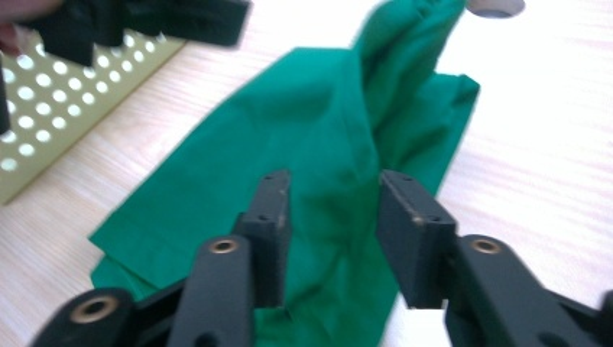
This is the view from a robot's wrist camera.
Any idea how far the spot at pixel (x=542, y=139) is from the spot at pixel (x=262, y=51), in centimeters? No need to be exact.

24

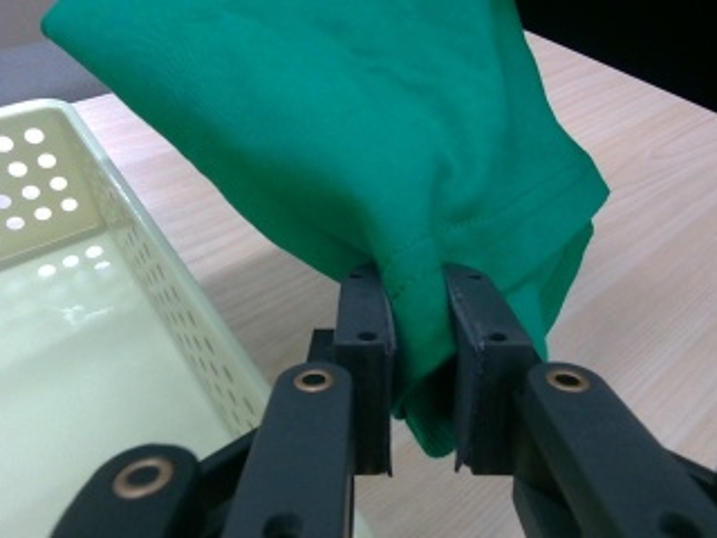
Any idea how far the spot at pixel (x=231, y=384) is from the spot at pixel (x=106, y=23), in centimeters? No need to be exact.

12

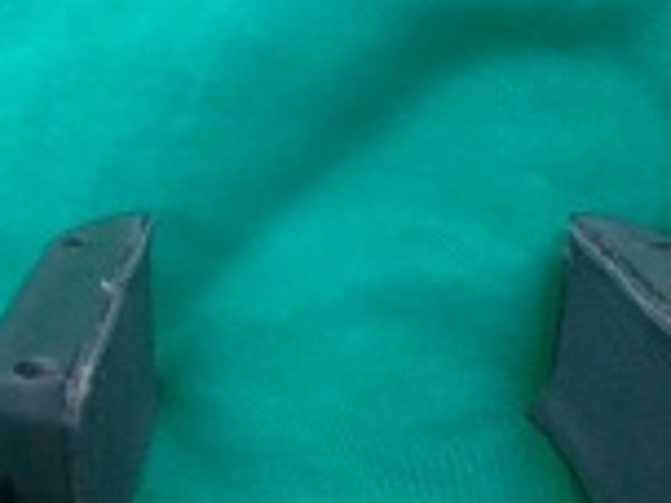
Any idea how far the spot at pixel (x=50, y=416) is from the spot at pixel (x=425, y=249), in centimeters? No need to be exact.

5

